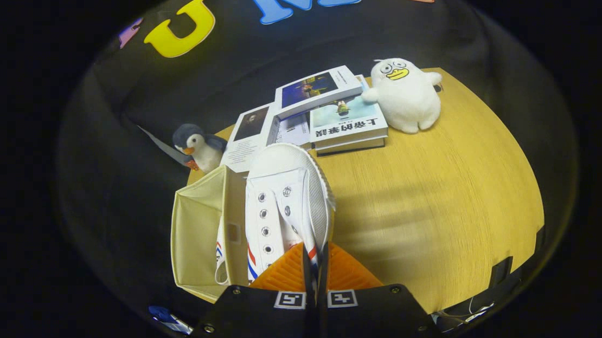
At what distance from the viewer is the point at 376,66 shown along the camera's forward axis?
1.051 ft

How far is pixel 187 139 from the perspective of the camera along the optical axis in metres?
0.438

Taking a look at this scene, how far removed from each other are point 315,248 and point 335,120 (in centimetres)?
33.5

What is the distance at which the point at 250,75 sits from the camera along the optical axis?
615mm

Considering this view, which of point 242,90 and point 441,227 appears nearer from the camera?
point 441,227

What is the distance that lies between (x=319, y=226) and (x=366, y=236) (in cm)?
22.1

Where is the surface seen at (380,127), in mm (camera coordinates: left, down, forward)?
(-158, -97, 322)

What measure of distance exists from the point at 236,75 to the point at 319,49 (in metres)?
0.347

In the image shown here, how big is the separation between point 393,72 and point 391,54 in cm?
40.1

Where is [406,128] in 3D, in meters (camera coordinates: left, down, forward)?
(-0.241, -0.110, 0.350)

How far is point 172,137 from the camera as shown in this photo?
85.0 centimetres

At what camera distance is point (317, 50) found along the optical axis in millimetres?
529

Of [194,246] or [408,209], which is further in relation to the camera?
[194,246]

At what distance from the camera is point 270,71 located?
1.999ft

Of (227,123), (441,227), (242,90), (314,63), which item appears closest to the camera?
(441,227)

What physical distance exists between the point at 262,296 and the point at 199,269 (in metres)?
0.370

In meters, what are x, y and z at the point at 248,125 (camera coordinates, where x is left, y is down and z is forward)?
(0.169, -0.160, 0.539)

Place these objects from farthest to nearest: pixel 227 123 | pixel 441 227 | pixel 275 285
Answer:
pixel 227 123
pixel 441 227
pixel 275 285

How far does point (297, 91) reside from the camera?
473 mm

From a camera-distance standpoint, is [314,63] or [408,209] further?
[314,63]

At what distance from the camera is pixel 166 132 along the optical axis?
0.805 metres

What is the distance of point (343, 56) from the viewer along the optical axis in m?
0.544

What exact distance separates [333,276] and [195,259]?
1.240 ft
